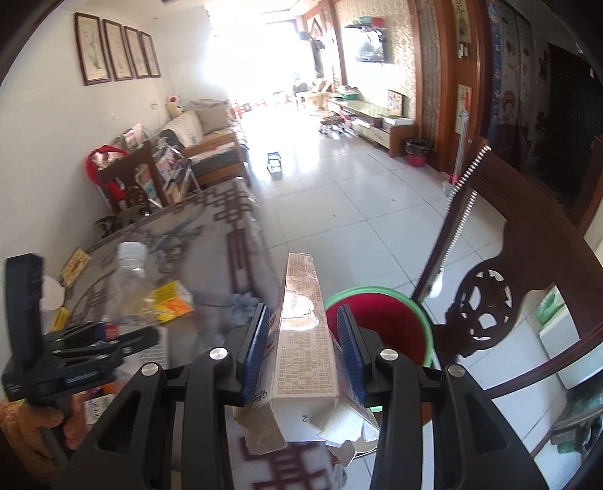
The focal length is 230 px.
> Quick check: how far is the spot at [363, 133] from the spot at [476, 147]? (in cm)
272.9 centimetres
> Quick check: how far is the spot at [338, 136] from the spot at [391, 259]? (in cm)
230.7 centimetres
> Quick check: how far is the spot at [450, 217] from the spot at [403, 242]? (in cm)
108.3 centimetres
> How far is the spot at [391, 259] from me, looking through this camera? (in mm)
1354 millimetres
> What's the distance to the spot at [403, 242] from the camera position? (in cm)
143.6 centimetres
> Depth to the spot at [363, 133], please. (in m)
2.628 metres
